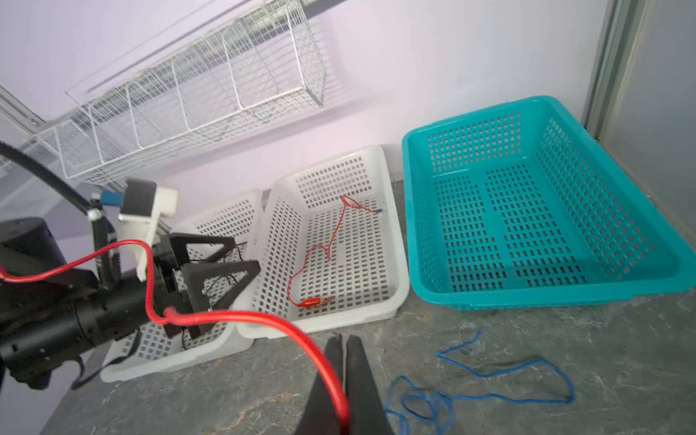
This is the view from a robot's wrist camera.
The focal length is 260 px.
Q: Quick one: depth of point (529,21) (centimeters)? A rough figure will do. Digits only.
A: 42
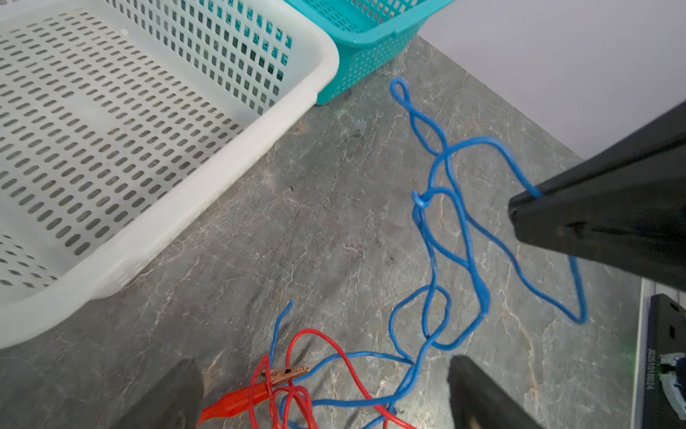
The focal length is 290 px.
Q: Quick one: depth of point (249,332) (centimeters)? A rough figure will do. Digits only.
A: 21
